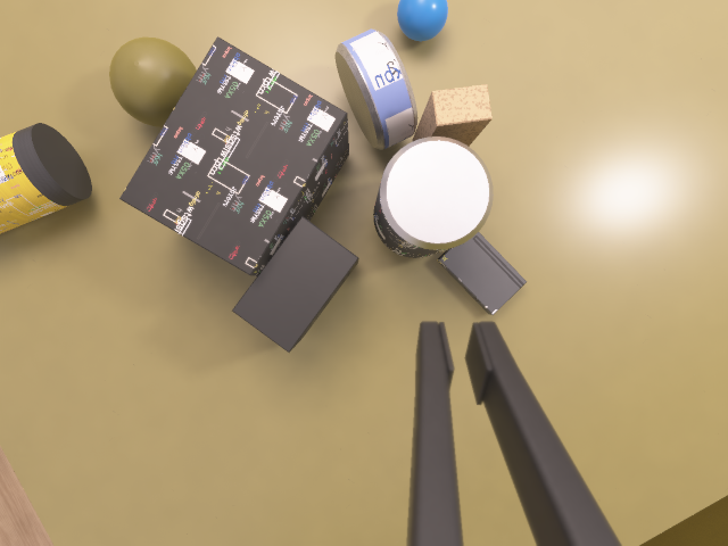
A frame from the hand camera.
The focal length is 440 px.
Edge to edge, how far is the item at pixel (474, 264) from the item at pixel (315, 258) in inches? 2.7
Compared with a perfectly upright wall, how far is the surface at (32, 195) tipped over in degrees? 39
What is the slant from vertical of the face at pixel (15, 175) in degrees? 70
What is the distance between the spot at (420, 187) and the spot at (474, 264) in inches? 4.8
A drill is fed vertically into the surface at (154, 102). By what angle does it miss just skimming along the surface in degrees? 39
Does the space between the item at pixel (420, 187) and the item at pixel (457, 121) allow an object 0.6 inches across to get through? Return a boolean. false
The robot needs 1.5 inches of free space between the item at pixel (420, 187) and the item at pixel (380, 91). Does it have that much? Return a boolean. false
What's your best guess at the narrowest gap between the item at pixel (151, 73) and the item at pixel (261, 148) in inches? 0.9
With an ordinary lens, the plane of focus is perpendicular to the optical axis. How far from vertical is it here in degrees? 89
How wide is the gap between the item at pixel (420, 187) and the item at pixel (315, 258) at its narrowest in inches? 1.1
